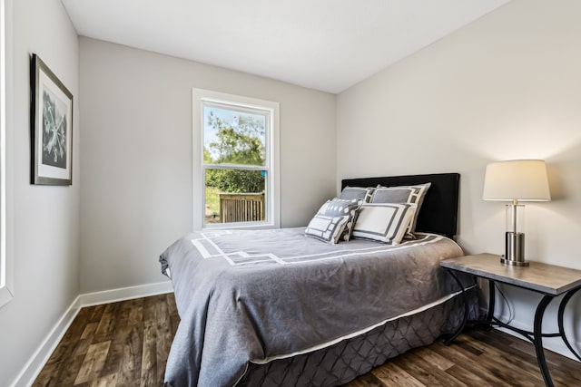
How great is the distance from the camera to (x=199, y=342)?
3.84 feet

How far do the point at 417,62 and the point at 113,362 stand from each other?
3.56m

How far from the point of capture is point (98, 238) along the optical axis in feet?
8.27

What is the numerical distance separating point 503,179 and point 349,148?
6.68 ft

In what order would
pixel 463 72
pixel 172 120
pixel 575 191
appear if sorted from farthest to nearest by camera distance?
pixel 172 120, pixel 463 72, pixel 575 191

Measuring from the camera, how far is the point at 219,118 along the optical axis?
3141 millimetres

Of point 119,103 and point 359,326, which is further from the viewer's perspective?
point 119,103

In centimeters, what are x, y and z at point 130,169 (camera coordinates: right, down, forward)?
(-161, -25, 264)

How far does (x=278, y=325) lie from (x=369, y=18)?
2417mm

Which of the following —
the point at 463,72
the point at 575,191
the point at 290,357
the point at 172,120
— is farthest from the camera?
the point at 172,120

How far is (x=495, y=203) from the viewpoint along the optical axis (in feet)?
6.87

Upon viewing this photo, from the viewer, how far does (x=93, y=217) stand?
2500mm

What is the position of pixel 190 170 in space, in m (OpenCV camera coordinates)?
(-1.11, -0.25, 2.90)

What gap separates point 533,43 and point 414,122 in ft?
3.32

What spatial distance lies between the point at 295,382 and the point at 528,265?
171cm

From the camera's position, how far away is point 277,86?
3.41 meters

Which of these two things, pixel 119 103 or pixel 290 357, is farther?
pixel 119 103

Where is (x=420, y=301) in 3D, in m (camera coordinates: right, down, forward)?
(0.85, 0.71, 1.72)

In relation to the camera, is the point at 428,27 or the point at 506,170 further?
the point at 428,27

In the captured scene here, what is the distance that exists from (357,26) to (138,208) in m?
2.71

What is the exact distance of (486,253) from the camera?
2.11m

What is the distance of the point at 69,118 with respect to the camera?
214 centimetres

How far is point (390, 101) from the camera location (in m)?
2.99
